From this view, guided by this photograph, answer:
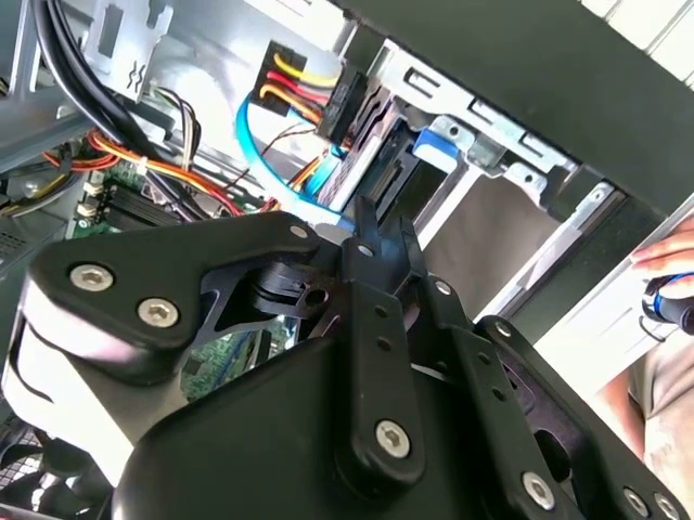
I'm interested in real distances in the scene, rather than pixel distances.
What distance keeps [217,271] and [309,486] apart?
1.83 inches

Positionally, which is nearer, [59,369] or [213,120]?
[59,369]

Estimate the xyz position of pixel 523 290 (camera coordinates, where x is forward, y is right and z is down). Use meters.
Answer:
(0.180, 0.074, 0.014)

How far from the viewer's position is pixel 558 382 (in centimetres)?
10.7

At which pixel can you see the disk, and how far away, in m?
[374,145], 0.173 m

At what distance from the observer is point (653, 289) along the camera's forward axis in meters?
0.36

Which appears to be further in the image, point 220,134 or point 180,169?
point 220,134

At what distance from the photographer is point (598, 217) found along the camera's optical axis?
16.0 centimetres

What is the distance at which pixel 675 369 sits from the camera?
512mm

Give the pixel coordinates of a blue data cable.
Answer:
(244, 131)

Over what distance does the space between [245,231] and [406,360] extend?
0.05 m

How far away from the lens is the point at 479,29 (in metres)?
0.13

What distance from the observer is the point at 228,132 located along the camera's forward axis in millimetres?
318

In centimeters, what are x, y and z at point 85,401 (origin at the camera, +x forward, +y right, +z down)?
(6.7, -4.1, 2.3)

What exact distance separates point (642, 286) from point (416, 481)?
15.94 inches

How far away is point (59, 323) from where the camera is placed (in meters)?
0.07

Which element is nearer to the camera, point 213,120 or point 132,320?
point 132,320

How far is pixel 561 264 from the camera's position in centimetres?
16.9

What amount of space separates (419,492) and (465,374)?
2.9 cm
